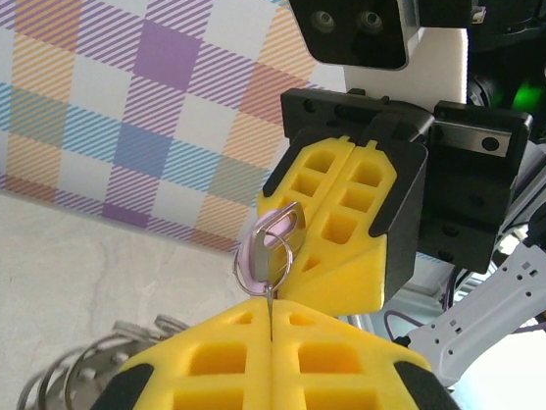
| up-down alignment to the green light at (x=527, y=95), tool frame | 1.9 cm up |
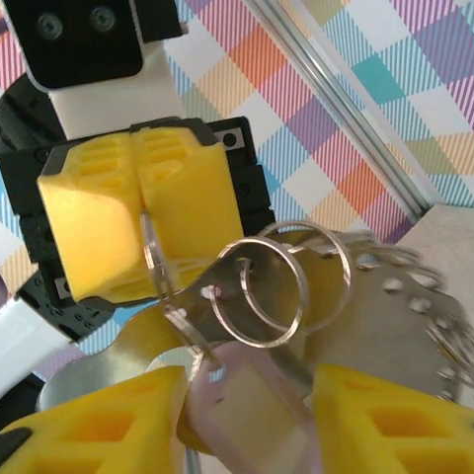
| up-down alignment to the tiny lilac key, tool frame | 0.5 cm down |
